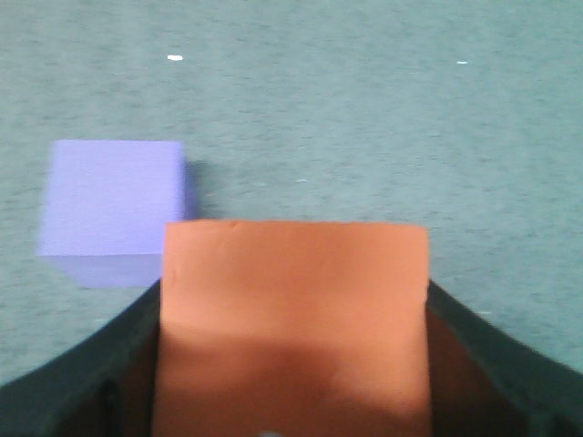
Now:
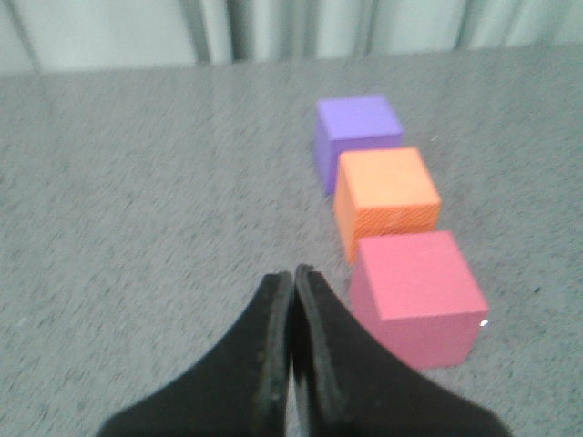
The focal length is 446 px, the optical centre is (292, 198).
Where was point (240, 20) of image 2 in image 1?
out of view
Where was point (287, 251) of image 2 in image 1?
out of view
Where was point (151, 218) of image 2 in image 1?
out of view
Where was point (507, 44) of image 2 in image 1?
out of view
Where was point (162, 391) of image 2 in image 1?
on the gripper
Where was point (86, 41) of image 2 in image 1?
out of view
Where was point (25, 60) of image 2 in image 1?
out of view
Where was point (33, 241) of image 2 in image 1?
out of view
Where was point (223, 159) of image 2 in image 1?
out of view
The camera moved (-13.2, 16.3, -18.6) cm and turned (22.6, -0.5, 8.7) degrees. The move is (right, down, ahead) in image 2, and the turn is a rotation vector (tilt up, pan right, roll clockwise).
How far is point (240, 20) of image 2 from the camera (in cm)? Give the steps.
Match in image 1: out of view, so can't triangulate
Depth ≈ 58.4 cm
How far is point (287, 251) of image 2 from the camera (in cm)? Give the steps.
Match in image 1: out of view, so can't triangulate
Depth ≈ 34.8 cm
